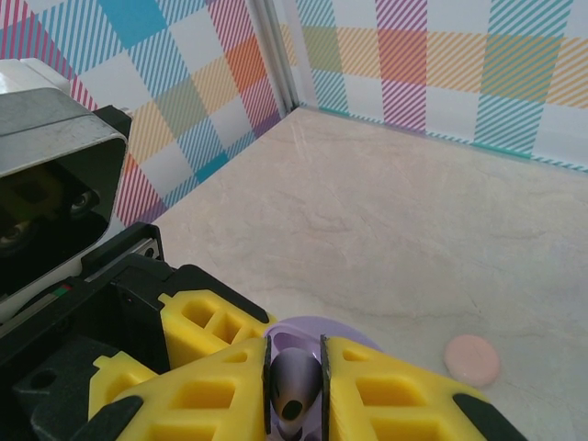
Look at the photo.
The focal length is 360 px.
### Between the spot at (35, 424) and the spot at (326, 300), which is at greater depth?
spot at (326, 300)

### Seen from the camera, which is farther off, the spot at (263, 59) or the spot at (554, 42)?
spot at (263, 59)

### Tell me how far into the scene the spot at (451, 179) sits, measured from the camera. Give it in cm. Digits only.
54.6

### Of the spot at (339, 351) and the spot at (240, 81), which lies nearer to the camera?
spot at (339, 351)

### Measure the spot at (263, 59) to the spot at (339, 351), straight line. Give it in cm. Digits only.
80.5

